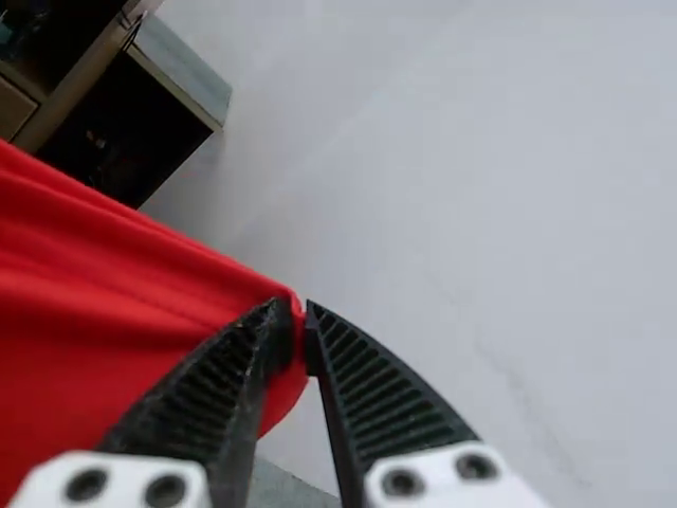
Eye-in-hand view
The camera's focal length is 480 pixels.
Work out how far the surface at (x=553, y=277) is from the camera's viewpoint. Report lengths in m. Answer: About 0.466 meters
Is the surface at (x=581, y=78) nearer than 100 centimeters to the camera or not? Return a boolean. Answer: True
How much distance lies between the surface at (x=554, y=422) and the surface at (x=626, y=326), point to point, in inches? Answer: About 4.0 inches
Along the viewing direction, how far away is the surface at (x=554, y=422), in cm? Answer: About 40.6 centimeters
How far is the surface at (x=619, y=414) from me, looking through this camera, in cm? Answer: About 38.2 centimeters
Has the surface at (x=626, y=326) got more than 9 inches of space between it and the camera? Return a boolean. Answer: True
